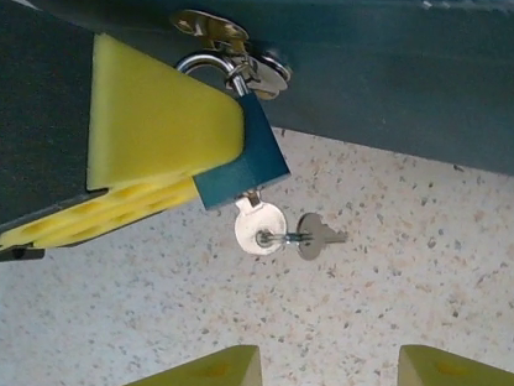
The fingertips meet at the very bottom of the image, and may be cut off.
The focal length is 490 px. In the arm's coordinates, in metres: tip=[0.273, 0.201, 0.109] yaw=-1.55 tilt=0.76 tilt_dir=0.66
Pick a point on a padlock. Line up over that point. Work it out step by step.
Padlock: pixel (248, 170)
Where the gripper would land: (461, 312)
Offset right in the image ≈ -0.031 m
Offset up in the image ≈ 0.044 m
Image right, in the arm's axes = (cos(yaw), sin(yaw)) = (cos(-1.55), sin(-1.55)) = (0.021, -1.000)
Image up, in the arm's axes = (-sin(yaw), cos(yaw)) = (1.000, 0.021)
Move = offset right · image right + offset up · image up = -0.031 · (0.021, -1.000) + 0.044 · (1.000, 0.021) = (0.043, 0.032) m
Target = tip + move = (0.273, 0.201) + (0.043, 0.032) = (0.316, 0.233) m
Distance to move = √(0.043² + 0.032²) = 0.054 m
Lined up before moving (within 0.02 m)? 0.054 ≥ 0.02, so no
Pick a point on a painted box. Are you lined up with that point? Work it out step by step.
Painted box: pixel (444, 62)
Where the gripper would land: (461, 312)
Offset right in the image ≈ 0.023 m (as if seen from straight overhead; perspective puts the point's pixel left of the landing spot)
Offset up in the image ≈ 0.059 m
Image right, in the arm's axes = (cos(yaw), sin(yaw)) = (cos(-1.55), sin(-1.55)) = (0.021, -1.000)
Image up, in the arm's axes = (-sin(yaw), cos(yaw)) = (1.000, 0.021)
Move = offset right · image right + offset up · image up = 0.023 · (0.021, -1.000) + 0.059 · (1.000, 0.021) = (0.059, -0.022) m
Target = tip + move = (0.273, 0.201) + (0.059, -0.022) = (0.332, 0.179) m
Distance to move = √(0.059² + (-0.022)²) = 0.063 m
Lined up (within 0.02 m)? 0.063 ≥ 0.02, so no
